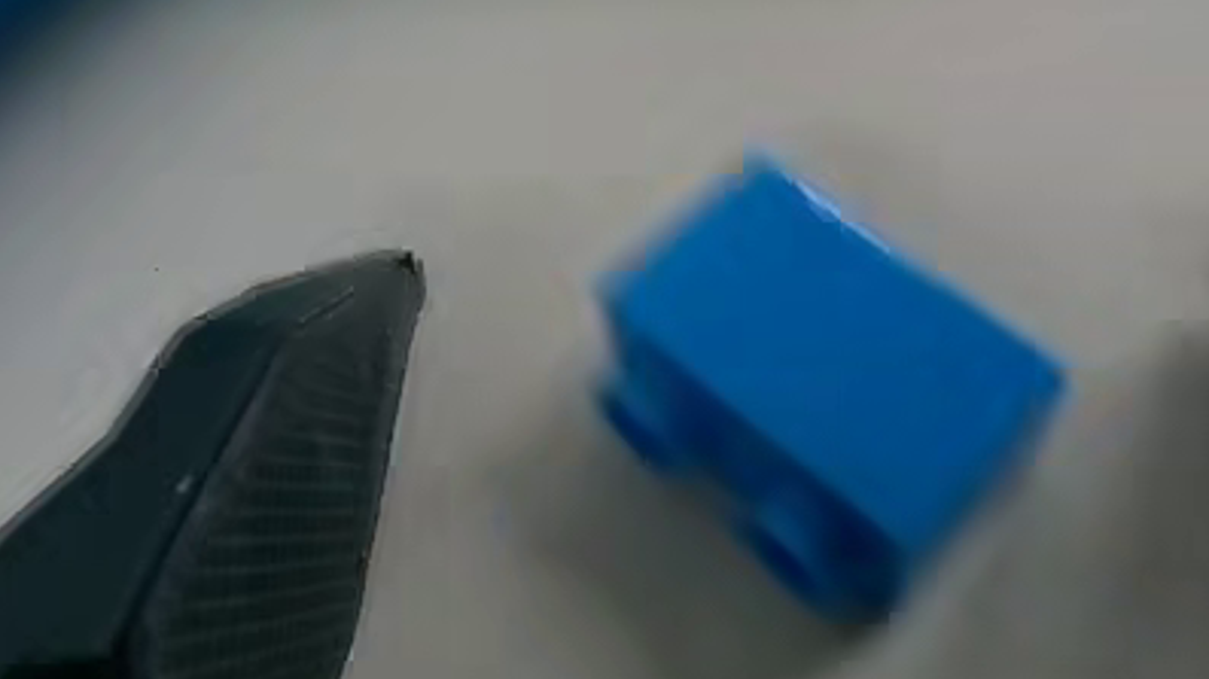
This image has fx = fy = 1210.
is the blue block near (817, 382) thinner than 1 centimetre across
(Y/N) N
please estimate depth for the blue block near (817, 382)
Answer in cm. Roughly 9.7 centimetres
